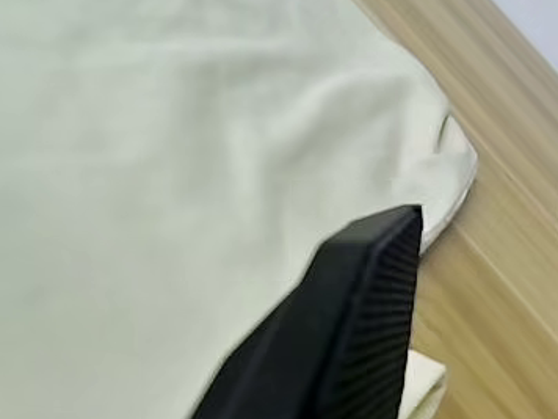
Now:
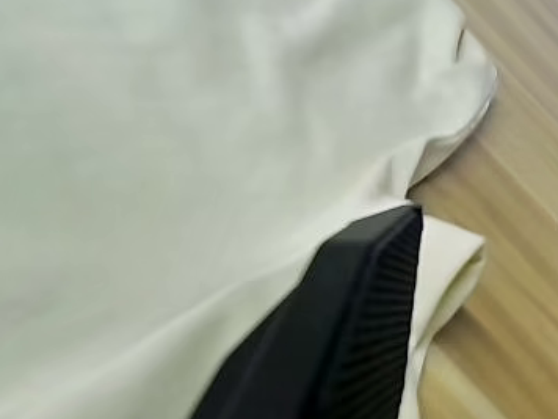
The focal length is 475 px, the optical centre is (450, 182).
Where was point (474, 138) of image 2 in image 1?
[452, 229]
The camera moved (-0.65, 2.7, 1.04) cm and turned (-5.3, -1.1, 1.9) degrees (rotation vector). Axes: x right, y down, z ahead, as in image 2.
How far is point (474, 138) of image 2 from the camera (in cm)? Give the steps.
Match in image 1: (452, 229)
Lens distortion: small
With the camera's turn undone = (452, 229) rotated by (5.3, 1.1, -1.9) degrees = (462, 185)
Shift in y = 185 - 138 = 47 px
Pixels from centre = 185 - 182 = 3 px
Depth = (focal length * move down - pixels from centre * move ahead) / shift = (475 * 2.7 - 3 * 1.04) / 47 = (1282.5 - 3.12) / 47 = 1279.38 / 47 = 27.2 cm
